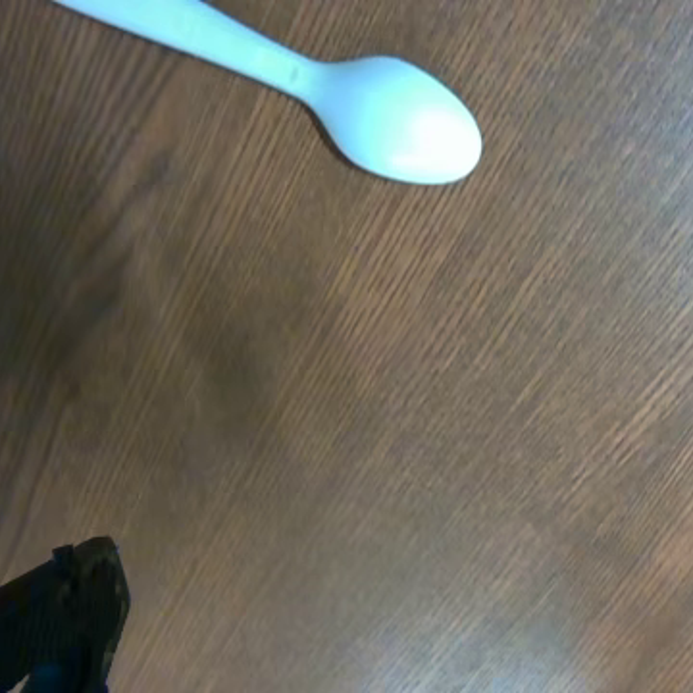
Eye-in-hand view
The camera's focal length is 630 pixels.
(1) If this photo were rotated a full 360 degrees, would the white handle at column 266, row 66 end up to the right or left of the white spoon at column 399, row 124?
Options: left | right
Solution: left
(2) Suppose the white handle at column 266, row 66 slid a tiny bit right within the picture. Would its on-screen distance from the white spoon at column 399, row 124 grow?
Options: yes | no
Solution: no
